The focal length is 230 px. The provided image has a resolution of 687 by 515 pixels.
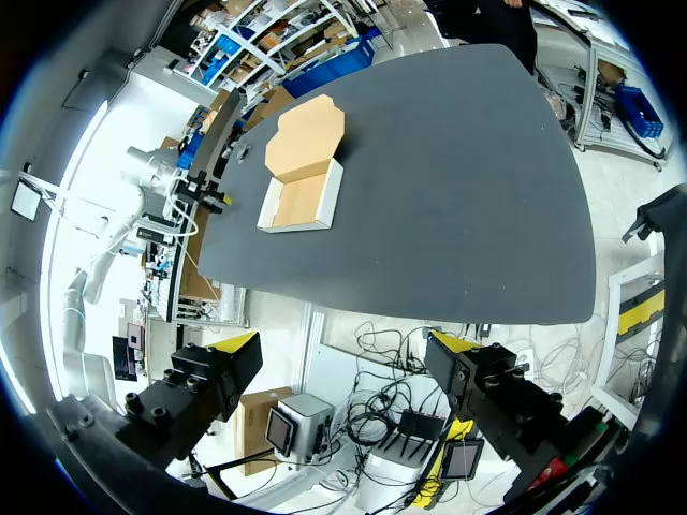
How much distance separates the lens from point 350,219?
41.4 cm

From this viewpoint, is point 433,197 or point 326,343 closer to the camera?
point 433,197

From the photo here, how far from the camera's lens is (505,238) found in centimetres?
25.6

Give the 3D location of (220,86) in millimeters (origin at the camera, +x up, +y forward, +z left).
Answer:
(2727, 2399, 1986)

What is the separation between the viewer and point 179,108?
228.5 centimetres

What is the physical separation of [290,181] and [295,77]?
2.506m

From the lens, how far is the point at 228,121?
187.9 centimetres

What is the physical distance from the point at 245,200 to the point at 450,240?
2.094 ft

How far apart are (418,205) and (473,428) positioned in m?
1.027

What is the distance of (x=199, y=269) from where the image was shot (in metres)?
0.809

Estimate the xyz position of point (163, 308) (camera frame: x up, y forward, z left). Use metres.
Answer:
(-0.366, 1.213, 1.312)

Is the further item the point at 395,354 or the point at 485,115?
the point at 395,354

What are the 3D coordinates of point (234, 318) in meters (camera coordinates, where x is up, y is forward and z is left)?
(-0.495, 1.651, 0.909)

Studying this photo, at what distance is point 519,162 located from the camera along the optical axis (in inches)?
10.04

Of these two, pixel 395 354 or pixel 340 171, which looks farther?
pixel 395 354

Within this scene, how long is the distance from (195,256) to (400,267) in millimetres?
1690

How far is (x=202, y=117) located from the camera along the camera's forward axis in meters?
2.460

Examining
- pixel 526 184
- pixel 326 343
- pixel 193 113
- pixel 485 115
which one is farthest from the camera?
pixel 193 113

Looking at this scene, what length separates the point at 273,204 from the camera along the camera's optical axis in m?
0.551

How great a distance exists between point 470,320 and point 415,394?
0.791 metres

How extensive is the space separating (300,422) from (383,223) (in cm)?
101.6

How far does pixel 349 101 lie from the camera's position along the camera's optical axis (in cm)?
51.8

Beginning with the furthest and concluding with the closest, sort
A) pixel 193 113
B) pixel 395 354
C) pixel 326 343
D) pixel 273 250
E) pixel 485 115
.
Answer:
pixel 193 113 → pixel 326 343 → pixel 395 354 → pixel 273 250 → pixel 485 115
